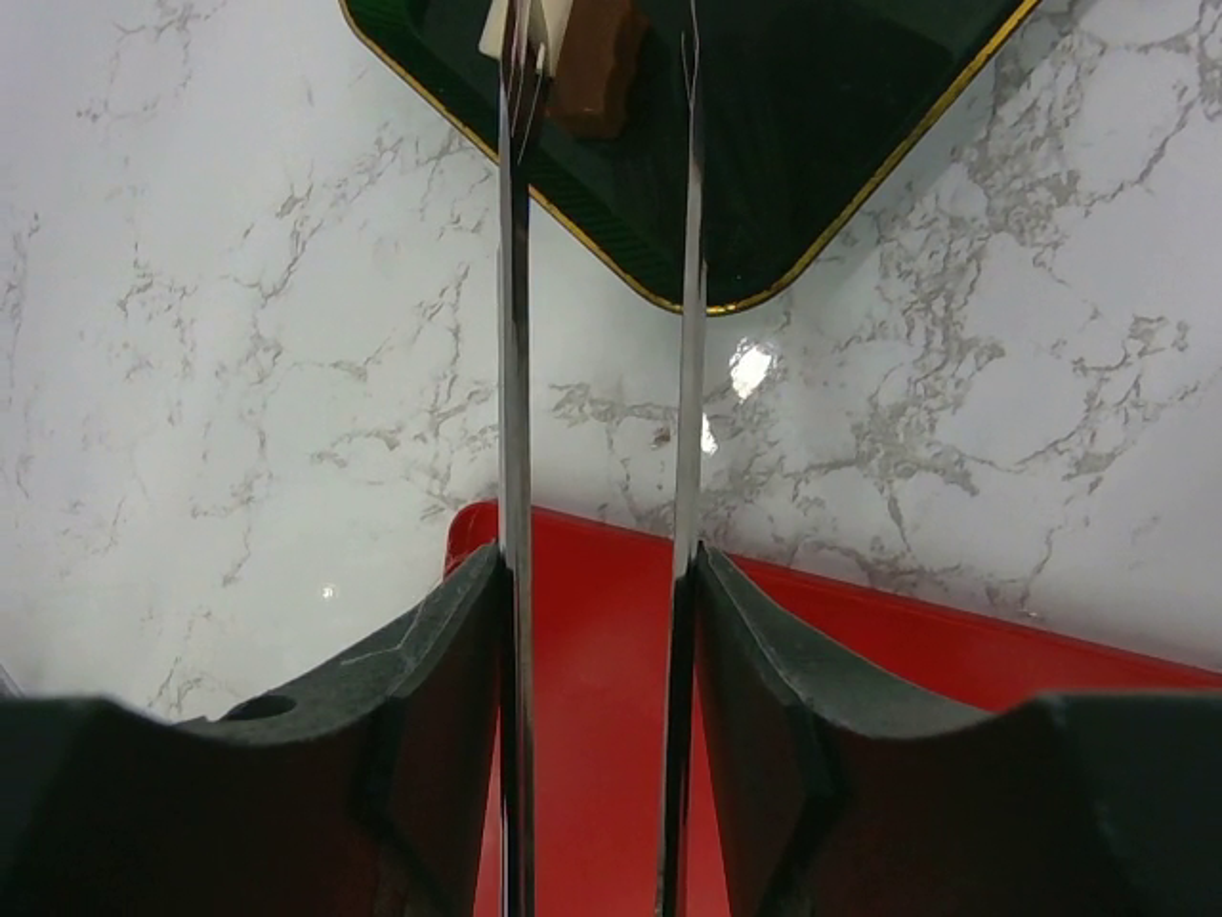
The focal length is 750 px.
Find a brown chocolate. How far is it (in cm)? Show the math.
Pixel: (600, 48)
Edge pixels: (560, 57), (634, 76)
Apparent size = sqrt((634 - 560)**2 + (76 - 57)**2) = 76 px
True size ~ 2.1 cm
Distance = focal length * true size / apparent size = 750 * 2.1 / 76 = 20.7 cm
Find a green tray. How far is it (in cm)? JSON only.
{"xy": [825, 90], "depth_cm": 19.4}
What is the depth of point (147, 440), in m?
0.309
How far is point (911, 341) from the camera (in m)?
0.190
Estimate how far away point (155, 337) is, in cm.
30.3
